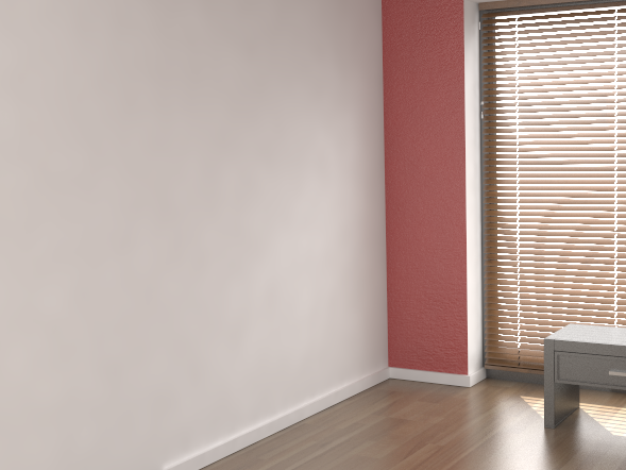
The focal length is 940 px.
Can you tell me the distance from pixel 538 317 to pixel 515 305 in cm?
15

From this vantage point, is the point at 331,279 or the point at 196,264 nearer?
the point at 196,264

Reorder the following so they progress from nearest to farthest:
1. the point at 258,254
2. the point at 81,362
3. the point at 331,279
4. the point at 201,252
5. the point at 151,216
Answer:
the point at 81,362 → the point at 151,216 → the point at 201,252 → the point at 258,254 → the point at 331,279

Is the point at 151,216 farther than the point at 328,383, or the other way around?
the point at 328,383

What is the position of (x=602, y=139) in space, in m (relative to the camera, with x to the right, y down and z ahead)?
(1.51, -0.50, 4.81)

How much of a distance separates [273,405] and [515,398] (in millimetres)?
1311

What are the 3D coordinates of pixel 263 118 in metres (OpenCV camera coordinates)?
(-0.23, -0.53, 4.33)

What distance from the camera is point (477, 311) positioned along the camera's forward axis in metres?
5.24

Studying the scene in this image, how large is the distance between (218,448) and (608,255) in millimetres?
2234

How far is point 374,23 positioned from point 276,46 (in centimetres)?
96

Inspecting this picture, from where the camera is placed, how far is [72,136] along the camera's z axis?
3390 mm

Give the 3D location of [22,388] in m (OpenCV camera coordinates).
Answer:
(-0.97, 0.51, 3.25)

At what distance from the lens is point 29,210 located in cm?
324

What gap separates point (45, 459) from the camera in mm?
3338

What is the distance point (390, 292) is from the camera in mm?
5370

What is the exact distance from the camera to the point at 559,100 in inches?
194

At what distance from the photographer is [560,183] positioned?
4.94 meters

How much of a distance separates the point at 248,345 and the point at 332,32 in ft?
5.44

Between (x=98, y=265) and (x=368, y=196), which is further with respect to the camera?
(x=368, y=196)

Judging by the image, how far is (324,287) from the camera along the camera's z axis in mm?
4820

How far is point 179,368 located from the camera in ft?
12.8

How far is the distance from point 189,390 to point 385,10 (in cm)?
245

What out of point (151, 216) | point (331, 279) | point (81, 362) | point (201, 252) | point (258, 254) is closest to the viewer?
point (81, 362)
